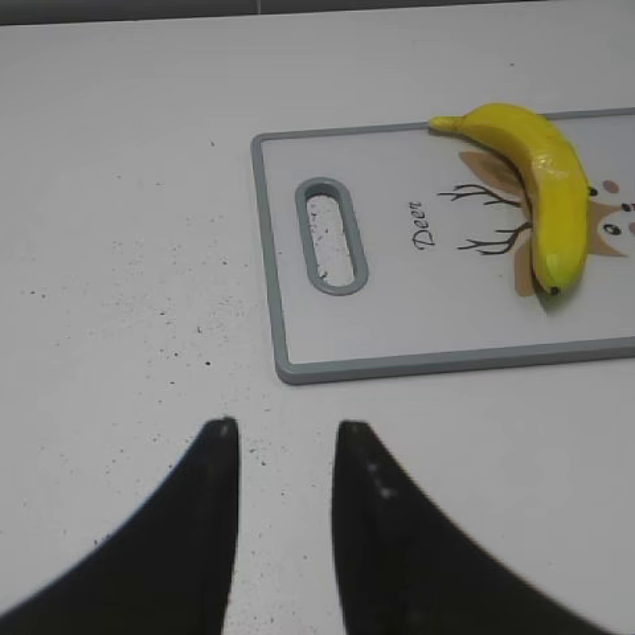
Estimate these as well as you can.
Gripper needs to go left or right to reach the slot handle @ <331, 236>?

right

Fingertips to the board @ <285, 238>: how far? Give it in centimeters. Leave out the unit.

33.4

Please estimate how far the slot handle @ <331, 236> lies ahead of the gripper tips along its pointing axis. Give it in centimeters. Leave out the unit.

33.6

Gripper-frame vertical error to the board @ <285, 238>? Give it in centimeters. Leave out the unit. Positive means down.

4.8

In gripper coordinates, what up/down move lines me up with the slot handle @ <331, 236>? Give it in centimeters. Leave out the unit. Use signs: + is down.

4.8

